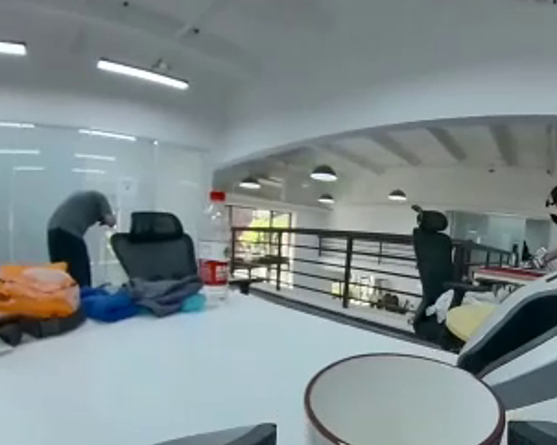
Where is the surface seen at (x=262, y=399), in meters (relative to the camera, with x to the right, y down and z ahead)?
(-0.027, 0.171, 0.253)

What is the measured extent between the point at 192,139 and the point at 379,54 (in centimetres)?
368.0

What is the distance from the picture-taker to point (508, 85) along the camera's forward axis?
75.42 inches

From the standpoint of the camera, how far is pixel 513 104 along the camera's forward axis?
1.864m

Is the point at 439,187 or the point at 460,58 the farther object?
the point at 439,187

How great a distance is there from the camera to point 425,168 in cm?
495.2

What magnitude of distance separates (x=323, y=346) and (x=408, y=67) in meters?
3.318

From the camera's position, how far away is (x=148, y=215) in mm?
1815

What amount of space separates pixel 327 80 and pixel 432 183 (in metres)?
2.787

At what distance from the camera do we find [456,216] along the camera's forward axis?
15.089 ft

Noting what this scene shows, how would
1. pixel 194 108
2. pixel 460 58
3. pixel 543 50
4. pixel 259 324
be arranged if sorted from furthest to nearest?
pixel 194 108 > pixel 460 58 > pixel 543 50 > pixel 259 324

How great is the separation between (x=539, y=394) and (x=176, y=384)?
13.12 inches

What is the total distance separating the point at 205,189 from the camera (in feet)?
19.234

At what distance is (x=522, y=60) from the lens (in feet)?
5.968

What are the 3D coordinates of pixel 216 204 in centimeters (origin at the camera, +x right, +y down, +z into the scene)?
(-13.1, -4.0, 64.2)

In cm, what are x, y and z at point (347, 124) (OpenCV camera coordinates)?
(76.4, -120.5, 337.3)

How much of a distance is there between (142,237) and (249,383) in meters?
1.672

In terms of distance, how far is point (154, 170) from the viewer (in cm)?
530.8

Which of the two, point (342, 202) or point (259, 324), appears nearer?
point (259, 324)

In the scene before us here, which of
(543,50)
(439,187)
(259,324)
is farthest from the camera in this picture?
(439,187)

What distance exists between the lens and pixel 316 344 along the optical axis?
1.281ft

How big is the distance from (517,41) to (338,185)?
4.237 m

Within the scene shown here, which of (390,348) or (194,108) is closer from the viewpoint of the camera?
(390,348)
